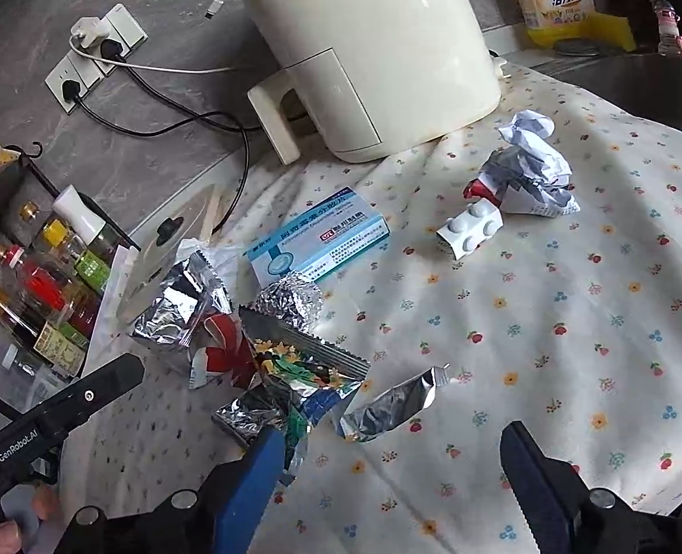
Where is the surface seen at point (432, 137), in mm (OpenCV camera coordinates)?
(87, -142, 342)

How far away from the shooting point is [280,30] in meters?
0.282

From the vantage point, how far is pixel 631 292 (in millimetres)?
150

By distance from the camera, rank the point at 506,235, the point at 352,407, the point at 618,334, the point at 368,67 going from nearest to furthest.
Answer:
the point at 618,334, the point at 352,407, the point at 506,235, the point at 368,67

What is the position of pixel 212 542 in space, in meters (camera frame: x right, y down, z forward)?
(-0.030, 0.055, 0.060)

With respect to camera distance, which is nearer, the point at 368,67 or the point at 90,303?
the point at 368,67

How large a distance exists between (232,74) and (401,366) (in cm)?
50.9

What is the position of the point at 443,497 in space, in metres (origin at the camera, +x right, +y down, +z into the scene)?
(0.043, 0.096, 0.135)

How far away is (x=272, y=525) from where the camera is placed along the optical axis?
165 mm

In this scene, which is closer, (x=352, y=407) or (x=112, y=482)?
(x=352, y=407)

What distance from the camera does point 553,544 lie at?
0.055 metres

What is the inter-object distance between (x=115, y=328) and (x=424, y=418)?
47.5cm

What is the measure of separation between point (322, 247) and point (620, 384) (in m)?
0.211

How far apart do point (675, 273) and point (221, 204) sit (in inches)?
20.76

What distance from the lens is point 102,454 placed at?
0.296 metres

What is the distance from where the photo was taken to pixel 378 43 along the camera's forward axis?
27.8 centimetres

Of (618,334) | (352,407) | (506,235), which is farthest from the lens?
(506,235)

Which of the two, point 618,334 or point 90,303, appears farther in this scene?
point 90,303

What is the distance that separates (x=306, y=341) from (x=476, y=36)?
32.8cm

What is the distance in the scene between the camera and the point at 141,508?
22.2cm

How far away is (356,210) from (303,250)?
0.052m

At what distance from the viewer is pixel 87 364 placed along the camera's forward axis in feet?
1.271

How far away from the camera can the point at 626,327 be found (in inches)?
5.51
